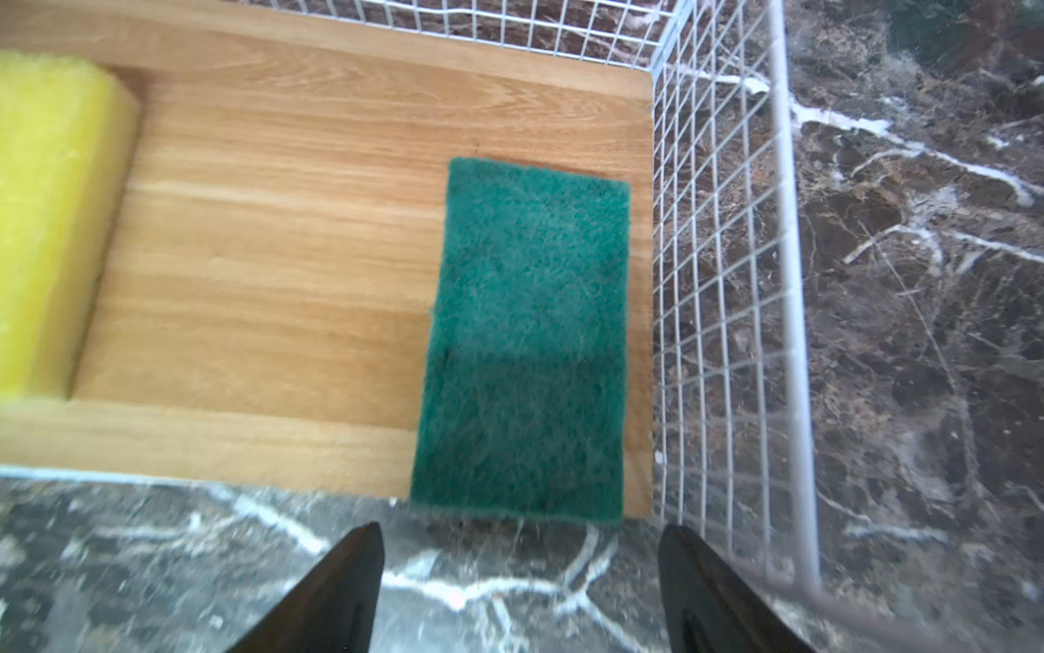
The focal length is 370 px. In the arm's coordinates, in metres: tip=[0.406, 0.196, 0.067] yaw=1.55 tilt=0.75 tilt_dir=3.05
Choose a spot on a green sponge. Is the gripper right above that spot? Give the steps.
Green sponge: pixel (520, 438)
Spot straight below the gripper: (513, 527)
Gap right in the image ≈ 0.001 m
Gap up in the image ≈ 0.026 m
Image right, in the arm's axes = (cos(yaw), sin(yaw)) = (cos(1.55), sin(1.55)) = (0.021, 1.000)
Image up, in the arm's axes = (-sin(yaw), cos(yaw)) = (-1.000, 0.021)
Move = gap right × image right + gap up × image up = 0.001 × (0.021, 1.000) + 0.026 × (-1.000, 0.021) = (-0.026, 0.002) m
Target = tip + move = (0.406, 0.196) + (-0.026, 0.002) = (0.380, 0.198) m
Length of the move = √((-0.026)² + 0.002²) = 0.026 m
Lined up (within 0.02 m)? 0.026 ≥ 0.02, so no
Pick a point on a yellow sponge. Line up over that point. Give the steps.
Yellow sponge: pixel (92, 105)
Spot straight below the gripper: (513, 527)
Gap right in the image ≈ -0.156 m
Gap up in the image ≈ 0.133 m
Image right, in the arm's axes = (cos(yaw), sin(yaw)) = (cos(1.55), sin(1.55)) = (0.021, 1.000)
Image up, in the arm's axes = (-sin(yaw), cos(yaw)) = (-1.000, 0.021)
Move = gap right × image right + gap up × image up = -0.156 × (0.021, 1.000) + 0.133 × (-1.000, 0.021) = (-0.136, -0.153) m
Target = tip + move = (0.406, 0.196) + (-0.136, -0.153) = (0.270, 0.043) m
Length of the move = √((-0.136)² + (-0.153)²) = 0.205 m
Lined up to begin with (within 0.02 m)? 0.205 ≥ 0.02, so no
